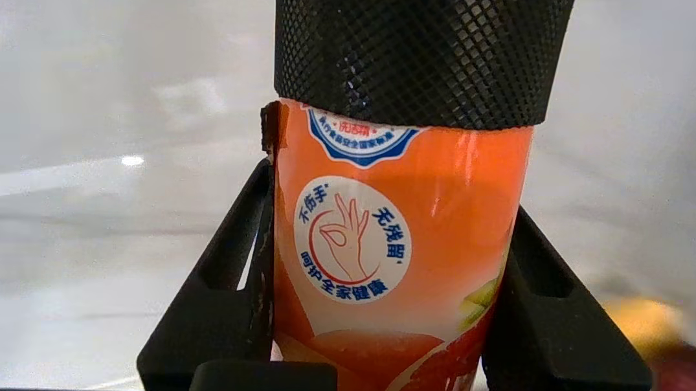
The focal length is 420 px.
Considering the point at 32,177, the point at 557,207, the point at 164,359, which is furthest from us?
the point at 557,207

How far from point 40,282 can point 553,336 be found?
484mm

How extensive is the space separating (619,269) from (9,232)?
0.777 meters

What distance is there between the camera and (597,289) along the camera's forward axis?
2.177ft

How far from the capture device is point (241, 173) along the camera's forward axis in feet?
1.370

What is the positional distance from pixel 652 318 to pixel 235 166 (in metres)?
0.605

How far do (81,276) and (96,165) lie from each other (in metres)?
0.127

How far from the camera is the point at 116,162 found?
382mm

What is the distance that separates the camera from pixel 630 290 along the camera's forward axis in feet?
2.198

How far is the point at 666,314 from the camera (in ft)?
1.985

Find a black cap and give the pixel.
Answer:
(421,31)

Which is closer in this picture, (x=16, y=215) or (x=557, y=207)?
(x=16, y=215)

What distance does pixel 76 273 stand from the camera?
0.418m

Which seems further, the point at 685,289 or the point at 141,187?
the point at 685,289

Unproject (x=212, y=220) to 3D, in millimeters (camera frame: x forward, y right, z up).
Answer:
(431, -141, -26)

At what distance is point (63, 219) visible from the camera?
389mm

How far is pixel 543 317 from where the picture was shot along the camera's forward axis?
0.271 feet

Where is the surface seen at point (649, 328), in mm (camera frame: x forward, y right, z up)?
(603, 420, -186)

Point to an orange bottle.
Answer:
(399, 252)
